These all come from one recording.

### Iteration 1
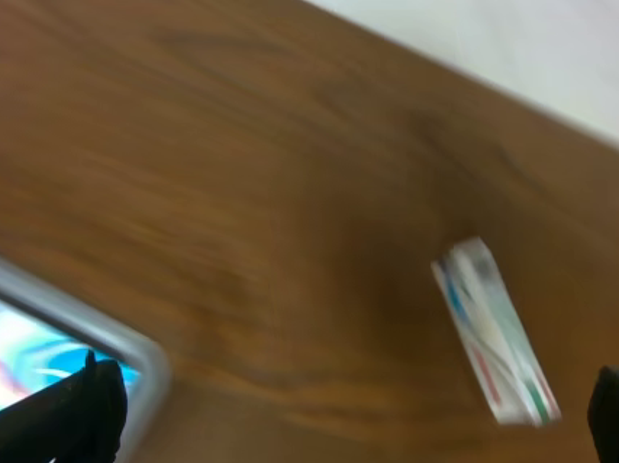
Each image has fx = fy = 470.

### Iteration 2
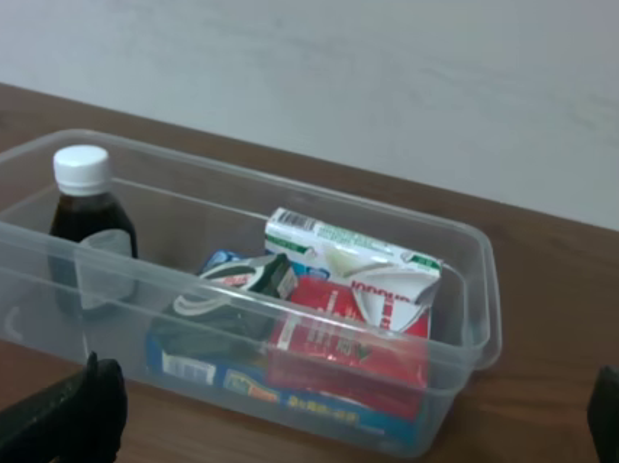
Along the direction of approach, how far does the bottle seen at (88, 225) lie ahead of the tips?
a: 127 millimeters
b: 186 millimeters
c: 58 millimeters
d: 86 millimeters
b
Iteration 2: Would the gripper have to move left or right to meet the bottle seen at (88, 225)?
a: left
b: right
a
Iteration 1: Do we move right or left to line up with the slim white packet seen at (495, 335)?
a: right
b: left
a
